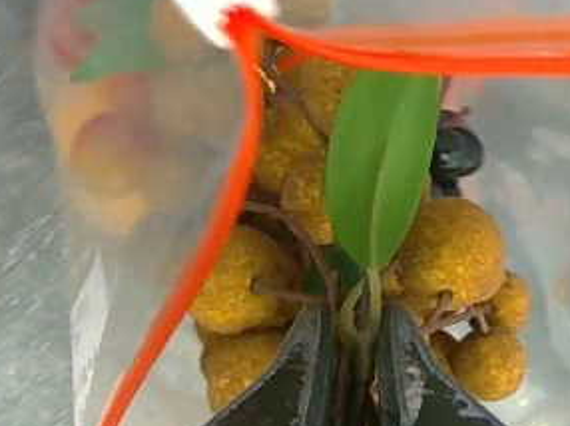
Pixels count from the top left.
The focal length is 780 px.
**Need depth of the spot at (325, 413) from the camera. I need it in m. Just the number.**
0.106

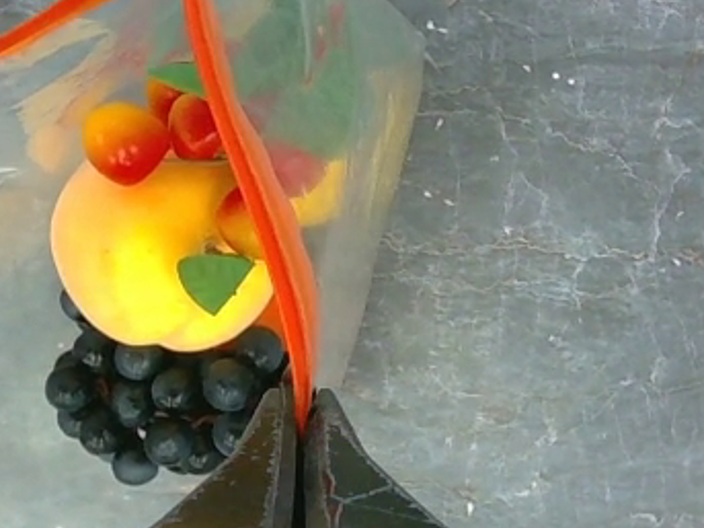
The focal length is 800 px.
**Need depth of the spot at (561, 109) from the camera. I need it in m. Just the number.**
0.372

